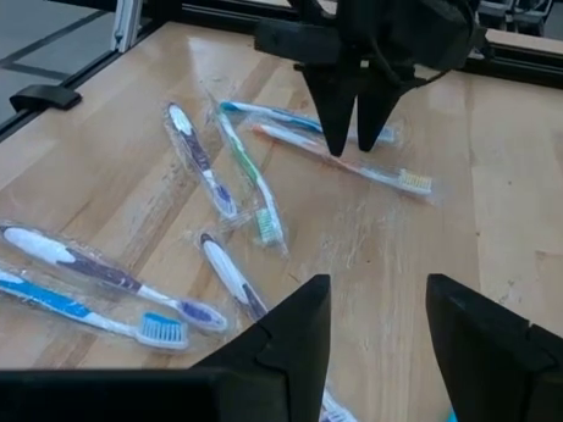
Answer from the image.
The toothbrush at [25, 238]: how far in front of the fingers, along the direction the hand points? In millimeters, please. Answer: 146 mm.
How far must I translate sideways so my jaws align with the toothbrush at [25, 238]? In millimeters, please. Answer: 223 mm left.
